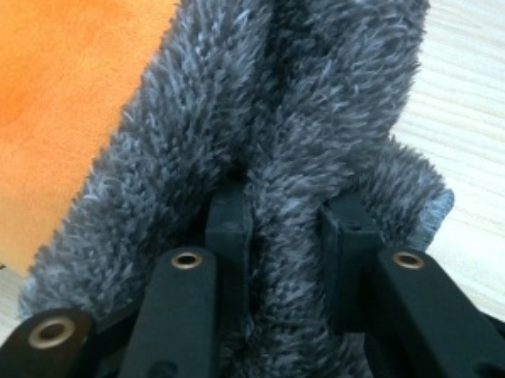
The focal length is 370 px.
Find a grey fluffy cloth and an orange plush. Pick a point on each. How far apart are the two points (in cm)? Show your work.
Grey fluffy cloth: at (270, 99), depth: about 8.9 cm
Orange plush: at (12, 83), depth: about 8.8 cm
Gap across the image: about 6.2 cm
Depth gap = 8.9 - 8.8 = 0.1 cm
Total distance = sqrt(gap across the image^2 + depth gap^2) = sqrt(6.2^2 + 0.1^2) = 6.2 cm
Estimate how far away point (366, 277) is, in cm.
7.4
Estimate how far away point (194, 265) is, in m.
0.07
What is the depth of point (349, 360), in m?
0.09
